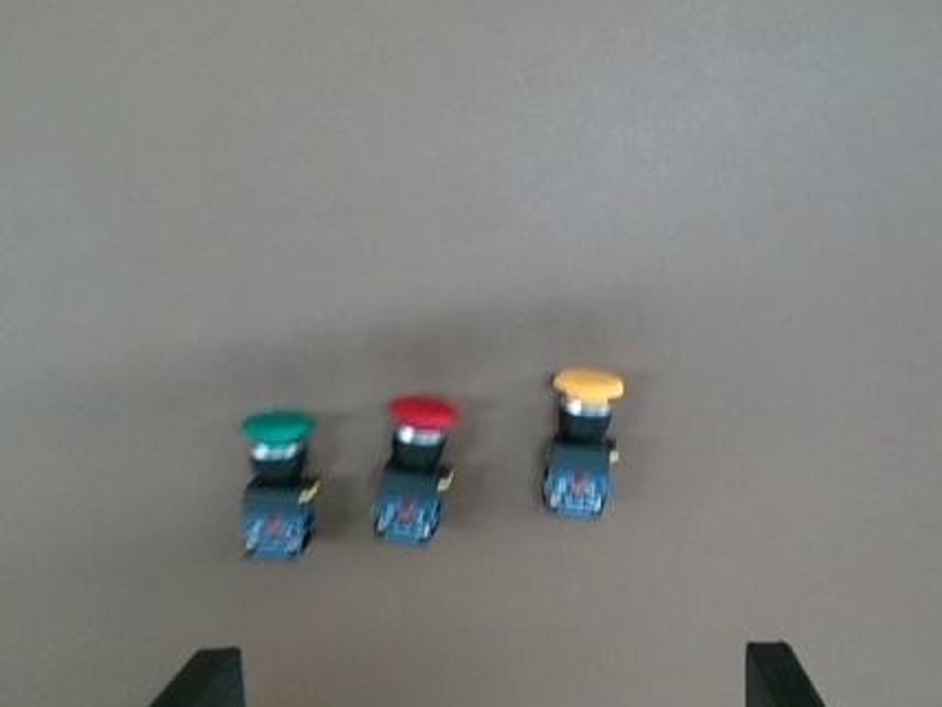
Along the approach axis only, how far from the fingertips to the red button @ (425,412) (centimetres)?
31.2 cm

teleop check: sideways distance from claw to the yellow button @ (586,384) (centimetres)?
right: 3.3 cm

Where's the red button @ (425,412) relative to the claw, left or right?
left

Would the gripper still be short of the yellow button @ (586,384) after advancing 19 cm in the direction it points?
yep

